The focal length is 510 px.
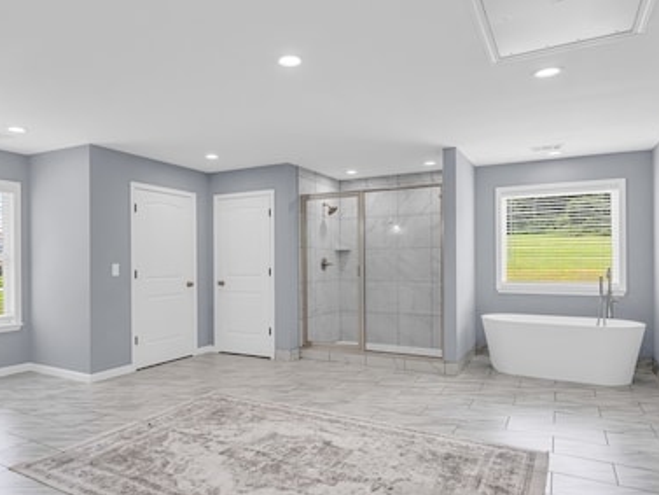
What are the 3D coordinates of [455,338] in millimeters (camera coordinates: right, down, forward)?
(1297, 957, 5414)

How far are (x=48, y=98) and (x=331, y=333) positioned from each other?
15.2ft

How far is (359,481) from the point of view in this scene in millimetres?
2748

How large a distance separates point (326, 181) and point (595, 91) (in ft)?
13.1

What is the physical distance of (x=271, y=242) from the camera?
20.6 ft

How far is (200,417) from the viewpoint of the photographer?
150 inches

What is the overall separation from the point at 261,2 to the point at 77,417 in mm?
3267

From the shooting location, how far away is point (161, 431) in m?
3.46

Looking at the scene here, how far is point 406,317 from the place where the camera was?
696 centimetres

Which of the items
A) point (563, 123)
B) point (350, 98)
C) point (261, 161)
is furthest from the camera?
point (261, 161)

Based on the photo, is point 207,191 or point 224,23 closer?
point 224,23

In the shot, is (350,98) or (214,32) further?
(350,98)

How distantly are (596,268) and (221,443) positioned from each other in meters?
4.78

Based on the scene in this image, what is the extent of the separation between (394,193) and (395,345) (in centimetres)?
210

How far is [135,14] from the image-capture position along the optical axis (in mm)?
2412

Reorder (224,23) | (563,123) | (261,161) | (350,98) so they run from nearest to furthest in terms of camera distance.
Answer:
(224,23), (350,98), (563,123), (261,161)

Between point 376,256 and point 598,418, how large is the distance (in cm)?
367

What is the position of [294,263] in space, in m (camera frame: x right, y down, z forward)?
(-0.45, 0.20, 6.23)

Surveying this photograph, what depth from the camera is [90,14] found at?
2391 mm

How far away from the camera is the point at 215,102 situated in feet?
12.3

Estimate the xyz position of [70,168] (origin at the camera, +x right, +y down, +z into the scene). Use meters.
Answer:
(-2.69, -0.81, 5.05)

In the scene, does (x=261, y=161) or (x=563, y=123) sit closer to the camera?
(x=563, y=123)

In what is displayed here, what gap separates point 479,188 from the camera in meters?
6.57
